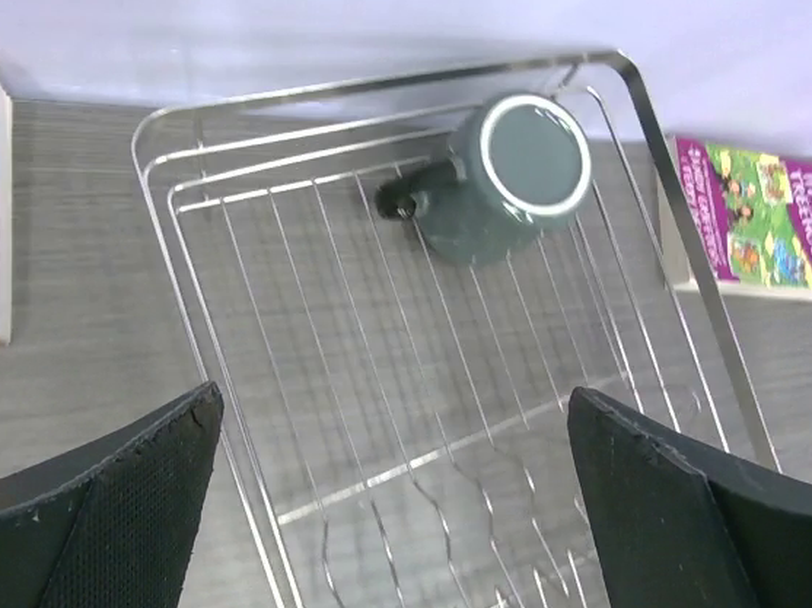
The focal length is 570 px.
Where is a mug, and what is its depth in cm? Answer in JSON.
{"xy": [510, 180], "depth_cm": 31.5}
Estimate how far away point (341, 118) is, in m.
0.406
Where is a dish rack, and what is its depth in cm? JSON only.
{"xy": [398, 381], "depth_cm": 39.5}
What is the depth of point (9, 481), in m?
0.083
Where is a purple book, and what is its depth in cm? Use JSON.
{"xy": [764, 209], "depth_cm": 50.9}
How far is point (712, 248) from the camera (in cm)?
47.8
